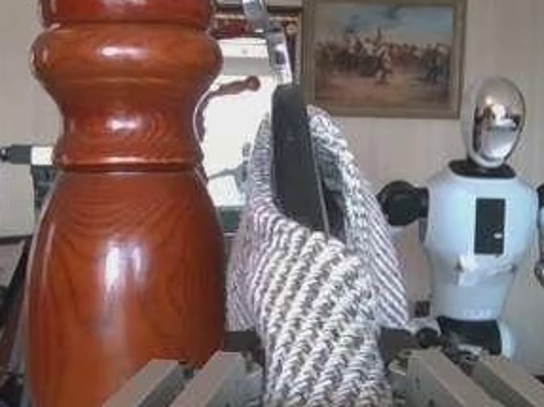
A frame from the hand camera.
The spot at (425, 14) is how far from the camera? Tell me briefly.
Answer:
Roughly 3.6 m.
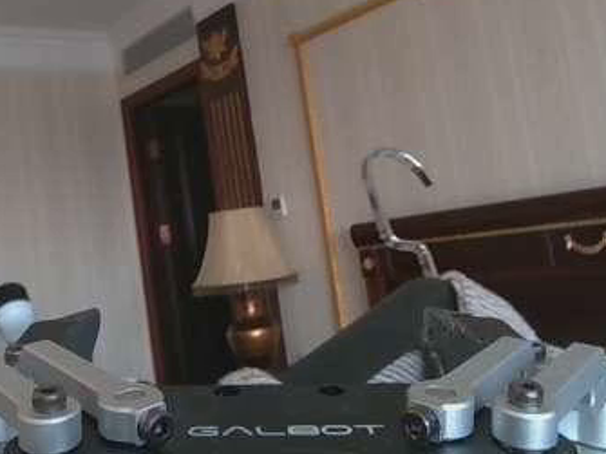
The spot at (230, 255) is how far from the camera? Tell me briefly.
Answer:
Roughly 2.8 m.
